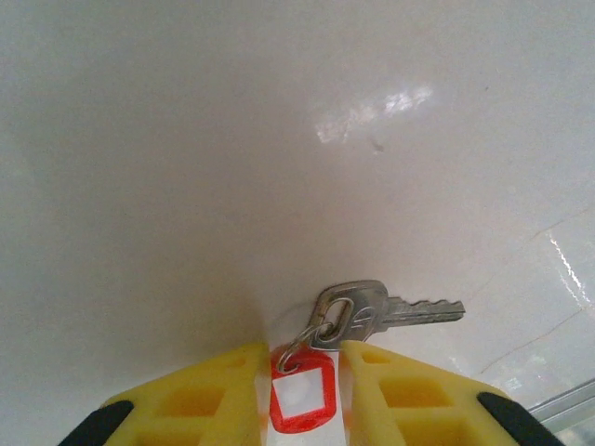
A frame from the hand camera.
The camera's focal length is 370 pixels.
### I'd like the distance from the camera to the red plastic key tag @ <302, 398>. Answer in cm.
Approx. 11.7 cm

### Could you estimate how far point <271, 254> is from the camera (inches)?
Approx. 3.1 in

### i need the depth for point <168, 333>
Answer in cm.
Approx. 8.4 cm

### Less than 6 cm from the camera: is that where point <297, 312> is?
No

